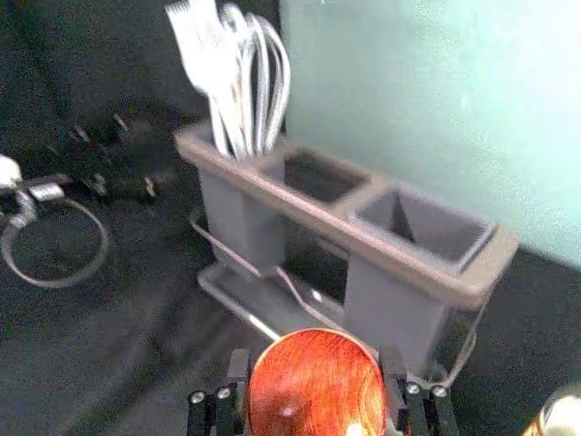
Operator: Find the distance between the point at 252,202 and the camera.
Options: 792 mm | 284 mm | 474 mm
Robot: 284 mm
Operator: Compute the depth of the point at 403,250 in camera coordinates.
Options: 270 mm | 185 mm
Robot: 185 mm
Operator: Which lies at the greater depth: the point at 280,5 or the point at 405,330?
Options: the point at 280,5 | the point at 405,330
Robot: the point at 280,5
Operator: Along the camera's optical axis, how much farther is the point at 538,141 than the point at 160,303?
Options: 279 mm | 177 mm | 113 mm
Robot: 279 mm
